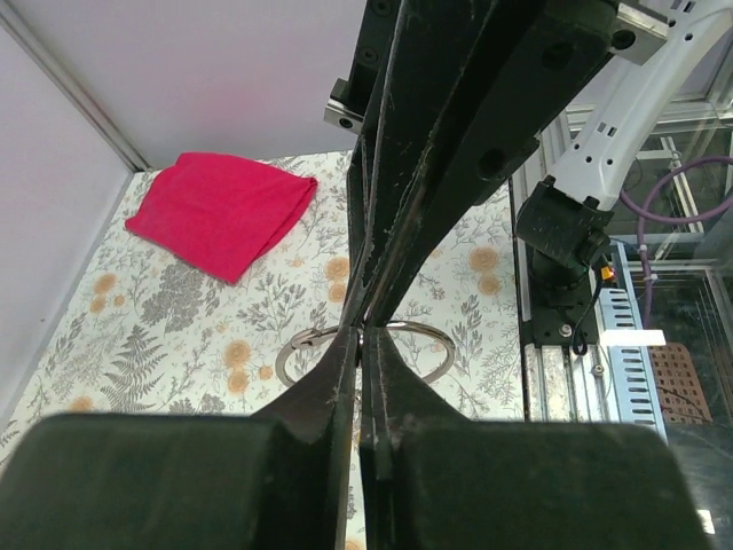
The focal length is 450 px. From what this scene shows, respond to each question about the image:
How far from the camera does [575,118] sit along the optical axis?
0.684 meters

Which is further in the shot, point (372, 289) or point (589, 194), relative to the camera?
point (589, 194)

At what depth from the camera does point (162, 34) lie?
2.216ft

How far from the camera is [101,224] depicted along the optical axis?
2.694ft

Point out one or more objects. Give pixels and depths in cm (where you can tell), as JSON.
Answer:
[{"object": "silver keyring", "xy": [426, 344]}, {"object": "red cloth", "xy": [223, 210], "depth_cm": 73.0}]

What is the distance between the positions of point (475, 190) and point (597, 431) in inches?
4.33

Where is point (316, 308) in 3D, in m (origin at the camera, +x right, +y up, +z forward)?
(-0.072, -0.038, 0.613)

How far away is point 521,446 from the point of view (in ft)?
0.105

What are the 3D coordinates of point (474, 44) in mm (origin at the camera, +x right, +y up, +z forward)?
(26, 59, 110)

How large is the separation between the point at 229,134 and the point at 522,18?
81.3cm

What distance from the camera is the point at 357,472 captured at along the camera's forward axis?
0.488 metres

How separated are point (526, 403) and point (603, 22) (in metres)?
0.450

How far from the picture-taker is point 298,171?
77.1 cm

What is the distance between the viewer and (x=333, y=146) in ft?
2.725

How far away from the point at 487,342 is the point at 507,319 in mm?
40

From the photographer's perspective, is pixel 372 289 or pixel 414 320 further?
pixel 414 320

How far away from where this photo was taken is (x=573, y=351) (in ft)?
1.650

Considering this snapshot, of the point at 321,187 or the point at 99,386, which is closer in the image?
the point at 99,386
